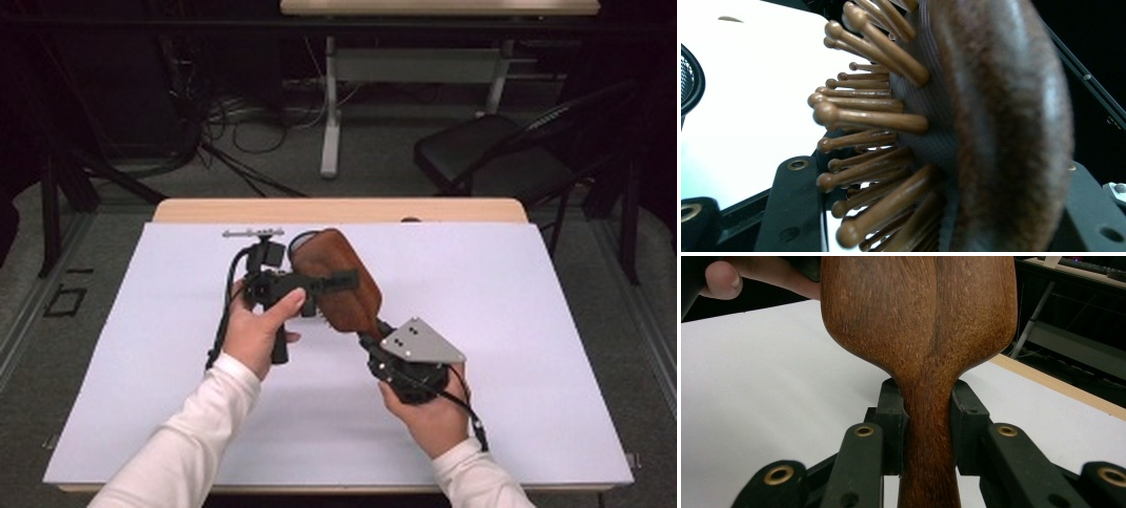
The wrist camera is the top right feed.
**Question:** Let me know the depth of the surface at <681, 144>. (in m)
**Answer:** Maybe 0.203m.

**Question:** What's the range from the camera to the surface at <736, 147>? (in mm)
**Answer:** It's 233mm away.

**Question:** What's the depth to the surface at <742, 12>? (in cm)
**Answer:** 38.2cm or so.

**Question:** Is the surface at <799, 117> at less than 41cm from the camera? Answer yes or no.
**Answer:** Yes.

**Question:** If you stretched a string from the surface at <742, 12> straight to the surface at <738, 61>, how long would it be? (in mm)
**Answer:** roughly 151mm

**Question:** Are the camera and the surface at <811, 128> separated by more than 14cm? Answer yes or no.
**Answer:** Yes.

